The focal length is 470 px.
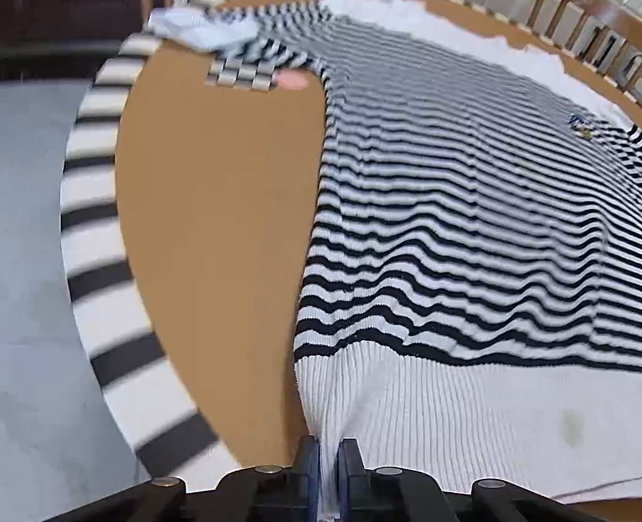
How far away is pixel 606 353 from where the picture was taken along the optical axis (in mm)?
262

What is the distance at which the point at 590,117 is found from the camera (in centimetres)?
50.8

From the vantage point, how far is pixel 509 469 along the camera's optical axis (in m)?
0.187

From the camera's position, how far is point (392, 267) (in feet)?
0.851

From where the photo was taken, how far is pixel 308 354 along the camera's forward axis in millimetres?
209

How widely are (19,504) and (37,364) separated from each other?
0.308 m

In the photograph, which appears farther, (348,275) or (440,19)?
(440,19)

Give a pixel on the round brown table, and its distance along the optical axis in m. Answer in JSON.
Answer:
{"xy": [209, 225], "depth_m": 0.251}

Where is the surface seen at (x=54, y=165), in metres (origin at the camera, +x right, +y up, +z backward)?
(-0.799, 0.317, -1.261)

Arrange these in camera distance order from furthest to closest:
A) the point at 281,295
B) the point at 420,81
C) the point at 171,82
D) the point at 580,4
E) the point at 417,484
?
the point at 580,4
the point at 420,81
the point at 171,82
the point at 281,295
the point at 417,484

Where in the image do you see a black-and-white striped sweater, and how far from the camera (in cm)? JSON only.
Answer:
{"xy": [501, 225], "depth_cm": 31.0}

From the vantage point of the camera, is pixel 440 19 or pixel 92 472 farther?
pixel 92 472

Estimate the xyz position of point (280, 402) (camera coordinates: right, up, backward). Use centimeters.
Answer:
(-1.8, -6.1, -19.8)

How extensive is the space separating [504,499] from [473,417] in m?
0.136

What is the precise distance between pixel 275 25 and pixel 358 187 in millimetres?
241

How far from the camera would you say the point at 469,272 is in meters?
0.273

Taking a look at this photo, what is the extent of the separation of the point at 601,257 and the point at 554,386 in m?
0.143

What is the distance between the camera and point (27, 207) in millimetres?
1142

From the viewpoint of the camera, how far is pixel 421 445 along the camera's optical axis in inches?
7.38
